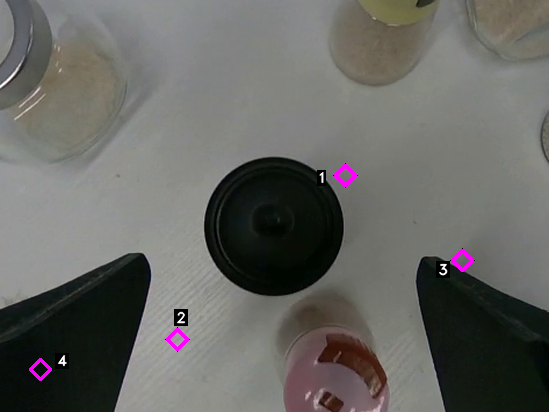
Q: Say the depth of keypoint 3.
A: 11.7 inches.
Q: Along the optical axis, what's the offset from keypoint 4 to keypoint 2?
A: 8.1 inches.
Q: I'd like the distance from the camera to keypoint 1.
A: 12.1 inches.
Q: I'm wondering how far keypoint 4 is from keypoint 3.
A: 10.6 inches.
